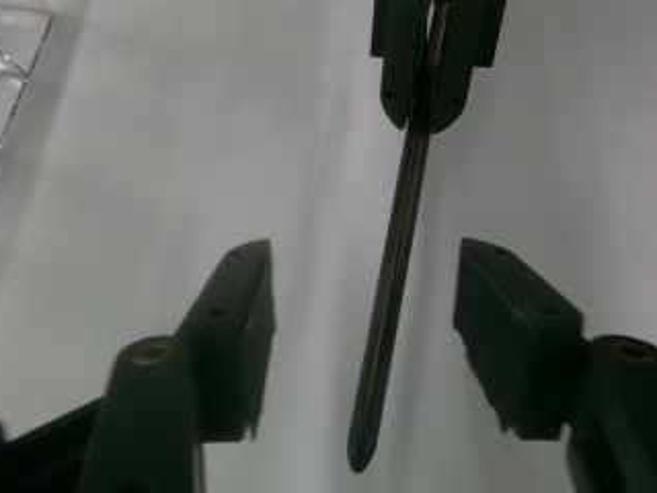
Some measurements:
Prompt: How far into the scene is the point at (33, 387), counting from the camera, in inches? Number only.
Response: 6.7

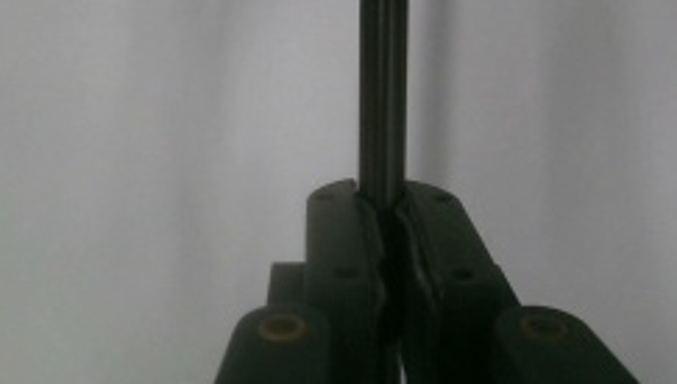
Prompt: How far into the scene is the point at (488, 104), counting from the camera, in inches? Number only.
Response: 6.5

